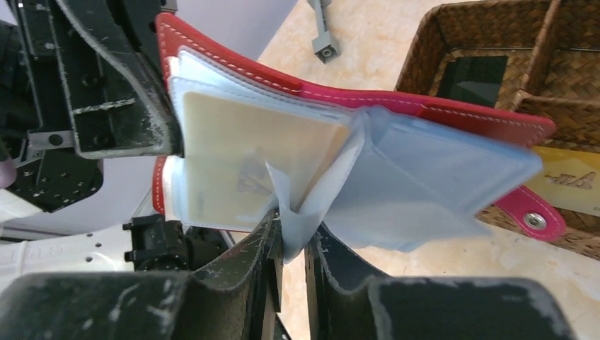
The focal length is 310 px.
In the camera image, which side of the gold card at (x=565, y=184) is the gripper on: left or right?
left

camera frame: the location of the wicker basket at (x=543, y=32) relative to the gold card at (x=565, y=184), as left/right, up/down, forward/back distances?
2 inches left / 5 inches up / 1 inch back

